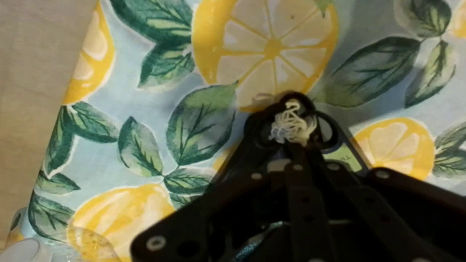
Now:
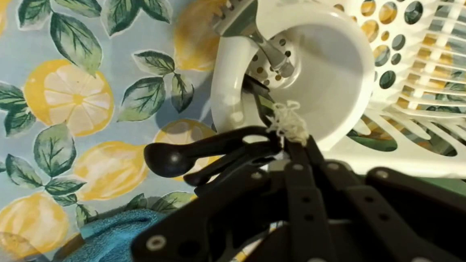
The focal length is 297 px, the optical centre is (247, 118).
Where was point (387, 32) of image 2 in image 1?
out of view
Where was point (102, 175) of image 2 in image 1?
hidden
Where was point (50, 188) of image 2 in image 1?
[170, 181]
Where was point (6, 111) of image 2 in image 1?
[153, 44]
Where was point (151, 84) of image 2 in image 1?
[399, 51]
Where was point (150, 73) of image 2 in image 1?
[406, 30]
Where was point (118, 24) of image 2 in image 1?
out of view
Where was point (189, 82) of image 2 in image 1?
[453, 61]
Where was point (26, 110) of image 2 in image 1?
[184, 50]
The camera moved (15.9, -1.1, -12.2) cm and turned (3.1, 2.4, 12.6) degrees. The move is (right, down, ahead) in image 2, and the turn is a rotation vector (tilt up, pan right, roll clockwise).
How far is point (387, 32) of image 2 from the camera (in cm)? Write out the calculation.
Match in image 1: out of view, so can't triangulate
Estimated depth ~ 32.2 cm
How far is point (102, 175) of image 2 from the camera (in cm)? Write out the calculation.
Match in image 1: hidden, so can't triangulate
Estimated depth ~ 31.9 cm
